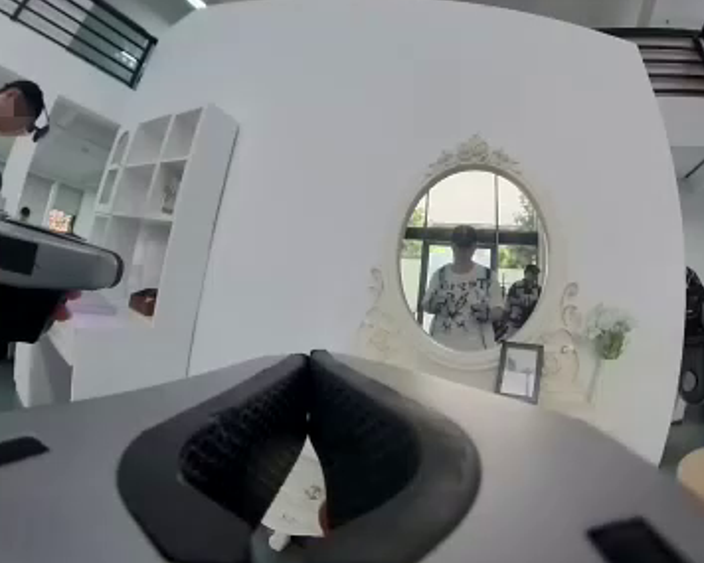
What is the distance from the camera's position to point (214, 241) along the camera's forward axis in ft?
4.903

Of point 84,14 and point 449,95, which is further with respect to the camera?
point 84,14

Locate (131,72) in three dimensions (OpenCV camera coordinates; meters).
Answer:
(-2.763, -2.508, 2.476)

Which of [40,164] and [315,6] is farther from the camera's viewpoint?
[40,164]

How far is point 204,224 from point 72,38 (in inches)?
134.84

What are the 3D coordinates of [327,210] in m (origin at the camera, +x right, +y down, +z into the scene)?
(-0.101, -0.295, 1.224)

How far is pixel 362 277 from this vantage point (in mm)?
1144

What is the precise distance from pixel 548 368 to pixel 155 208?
1.818 metres

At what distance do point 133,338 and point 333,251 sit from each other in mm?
987

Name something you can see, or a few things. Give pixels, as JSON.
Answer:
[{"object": "oval mirror", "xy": [469, 259]}]

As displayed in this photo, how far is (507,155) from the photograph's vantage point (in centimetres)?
91.1

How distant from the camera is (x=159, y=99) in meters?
2.063

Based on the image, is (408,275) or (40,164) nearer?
(408,275)

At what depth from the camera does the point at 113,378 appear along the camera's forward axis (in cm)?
109.3

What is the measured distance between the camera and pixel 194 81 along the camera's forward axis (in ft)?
6.008

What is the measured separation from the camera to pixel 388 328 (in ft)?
3.406

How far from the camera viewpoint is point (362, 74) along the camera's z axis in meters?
1.181

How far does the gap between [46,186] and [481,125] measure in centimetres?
459.5
